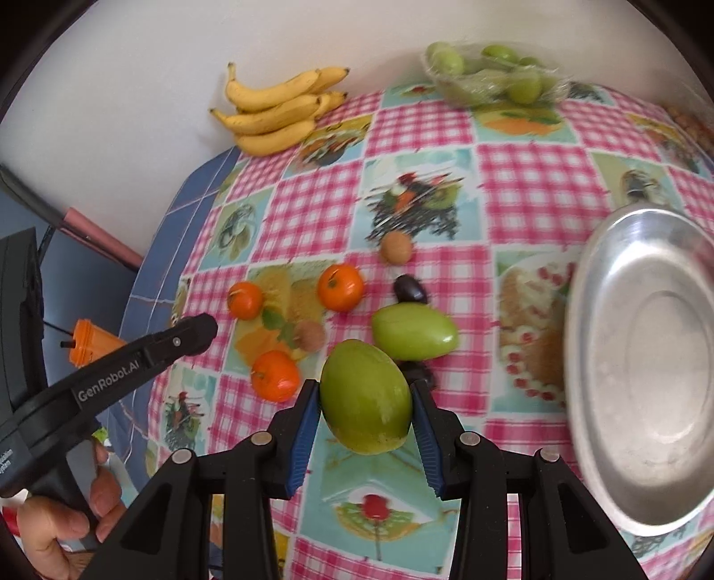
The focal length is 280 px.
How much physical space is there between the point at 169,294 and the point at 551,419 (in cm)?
50.5

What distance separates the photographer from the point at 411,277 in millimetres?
183

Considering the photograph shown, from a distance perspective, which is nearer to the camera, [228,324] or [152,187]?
[228,324]

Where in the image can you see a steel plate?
[643, 366]

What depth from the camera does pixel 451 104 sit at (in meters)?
0.257

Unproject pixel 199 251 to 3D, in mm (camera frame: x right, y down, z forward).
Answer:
(-254, -99, 366)

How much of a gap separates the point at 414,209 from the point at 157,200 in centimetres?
92.1

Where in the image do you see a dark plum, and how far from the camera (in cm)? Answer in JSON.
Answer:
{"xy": [409, 289], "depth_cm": 18.0}

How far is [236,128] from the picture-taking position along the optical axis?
0.340 meters

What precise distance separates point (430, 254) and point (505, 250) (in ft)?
0.194

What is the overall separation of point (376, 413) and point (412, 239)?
16.0 centimetres

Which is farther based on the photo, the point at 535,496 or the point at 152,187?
the point at 152,187

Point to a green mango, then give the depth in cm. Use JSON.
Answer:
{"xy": [365, 397], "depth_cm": 10.1}

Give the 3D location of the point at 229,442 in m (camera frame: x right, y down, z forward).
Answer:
(-0.129, 0.124, 0.223)

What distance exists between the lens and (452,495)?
61 mm

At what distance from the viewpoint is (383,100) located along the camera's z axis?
12.69 inches

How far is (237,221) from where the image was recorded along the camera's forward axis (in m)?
0.342

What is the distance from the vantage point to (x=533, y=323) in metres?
0.159

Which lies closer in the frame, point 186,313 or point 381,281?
point 381,281

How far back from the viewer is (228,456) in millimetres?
69
